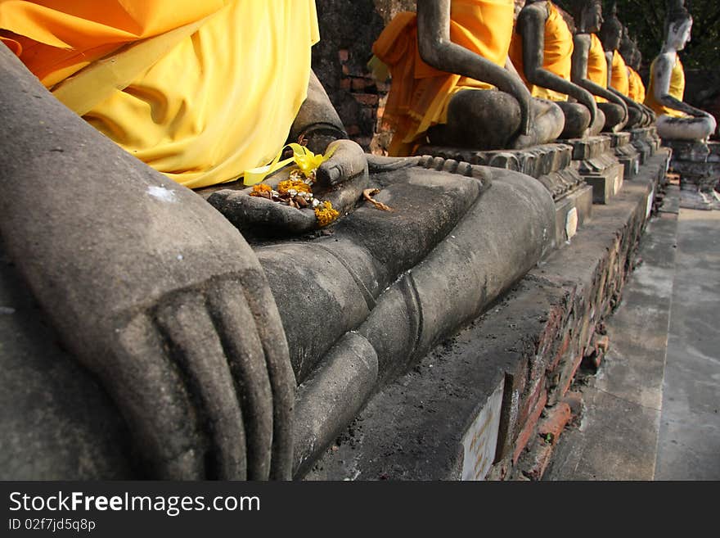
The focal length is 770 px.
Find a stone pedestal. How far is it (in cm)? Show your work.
Location: (543, 171)
Opposite edges: (422, 146), (591, 202)
Size in pixels = √((591 − 422)² + (202 − 146)²) = 178 px
Real size ≈ 86.4 cm
Distance = focal length × real size / size in pixels = 770 × 86.4 / 178 = 373.8 cm
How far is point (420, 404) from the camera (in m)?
2.139
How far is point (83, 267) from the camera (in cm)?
151.6
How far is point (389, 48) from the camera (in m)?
3.983
